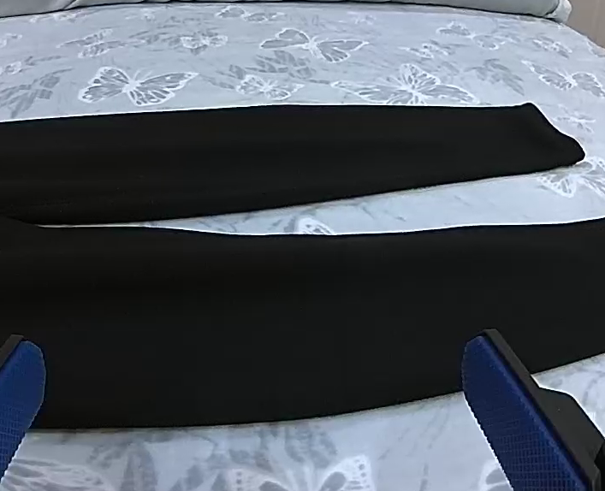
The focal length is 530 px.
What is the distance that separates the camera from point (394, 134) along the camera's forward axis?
47.7cm

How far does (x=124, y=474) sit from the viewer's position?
229 mm

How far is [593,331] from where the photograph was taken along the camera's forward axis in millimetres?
307

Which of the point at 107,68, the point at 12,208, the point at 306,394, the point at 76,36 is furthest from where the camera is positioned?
the point at 76,36

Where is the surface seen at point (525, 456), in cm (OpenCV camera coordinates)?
(4.2, 4.0, 8.8)

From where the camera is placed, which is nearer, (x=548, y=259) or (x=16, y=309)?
(x=16, y=309)

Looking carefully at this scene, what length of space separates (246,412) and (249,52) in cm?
53.5

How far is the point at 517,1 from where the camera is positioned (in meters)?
0.926

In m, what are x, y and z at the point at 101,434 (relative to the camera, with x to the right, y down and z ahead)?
(-0.099, 0.098, 0.244)

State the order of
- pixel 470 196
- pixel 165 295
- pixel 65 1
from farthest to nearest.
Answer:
1. pixel 65 1
2. pixel 470 196
3. pixel 165 295

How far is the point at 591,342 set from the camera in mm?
301

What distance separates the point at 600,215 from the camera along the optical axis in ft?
1.371

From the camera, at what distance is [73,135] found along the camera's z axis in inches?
17.02

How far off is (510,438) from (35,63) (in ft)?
2.393

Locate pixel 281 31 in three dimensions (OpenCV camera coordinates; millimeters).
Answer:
(-28, -321, 752)

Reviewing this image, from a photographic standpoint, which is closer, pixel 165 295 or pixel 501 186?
pixel 165 295

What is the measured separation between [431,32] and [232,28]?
12.84 inches

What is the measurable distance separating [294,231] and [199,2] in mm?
687

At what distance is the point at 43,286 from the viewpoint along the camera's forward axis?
29.0 centimetres

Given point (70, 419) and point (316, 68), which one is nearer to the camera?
point (70, 419)

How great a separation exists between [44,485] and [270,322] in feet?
0.504

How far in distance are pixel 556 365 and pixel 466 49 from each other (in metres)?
0.599

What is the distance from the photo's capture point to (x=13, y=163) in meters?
0.395
